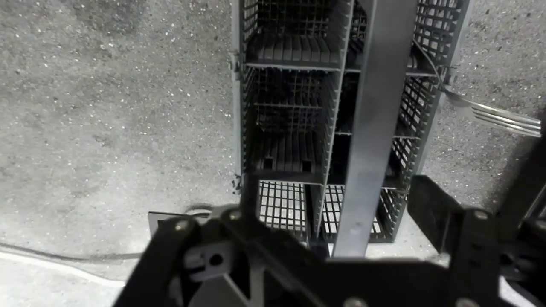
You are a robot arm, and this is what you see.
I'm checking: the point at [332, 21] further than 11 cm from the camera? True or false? True
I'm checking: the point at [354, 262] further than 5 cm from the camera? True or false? True
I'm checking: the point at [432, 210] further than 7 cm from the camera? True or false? True
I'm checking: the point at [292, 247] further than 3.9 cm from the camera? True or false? True
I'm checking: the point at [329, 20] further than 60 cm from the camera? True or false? False
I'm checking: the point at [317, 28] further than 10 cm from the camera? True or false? True
